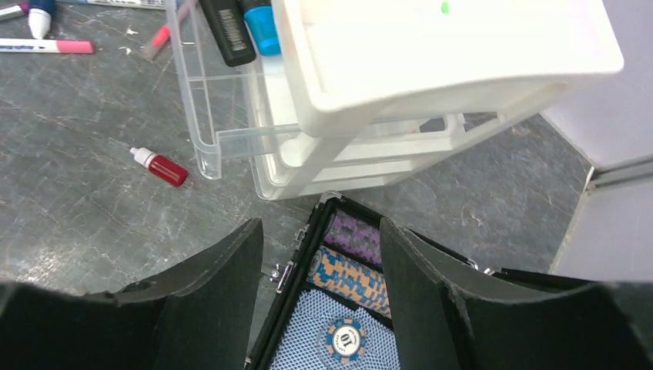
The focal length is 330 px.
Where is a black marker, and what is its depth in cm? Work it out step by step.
Location: (223, 15)
Edges: (213, 35), (244, 24)
Span in the image = √((244 - 213)² + (35 - 24)²) = 33 px
Real span ≈ 2.5 cm
Depth = focal length · real span / span in the image = 330 · 2.5 / 33 = 25.0 cm
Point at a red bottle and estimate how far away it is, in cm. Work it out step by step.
Location: (155, 162)
Edges: (132, 148), (184, 180)
Span in the image = √((184 - 132)² + (180 - 148)²) = 61 px
Real span ≈ 6.2 cm
Depth = focal length · real span / span in the image = 330 · 6.2 / 61 = 33.5 cm
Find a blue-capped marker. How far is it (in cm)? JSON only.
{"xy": [264, 28], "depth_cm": 24.7}
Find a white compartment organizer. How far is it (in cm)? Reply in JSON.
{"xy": [397, 82], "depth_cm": 15.6}
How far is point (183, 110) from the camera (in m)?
0.372
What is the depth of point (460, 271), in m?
0.086
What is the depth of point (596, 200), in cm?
53.0
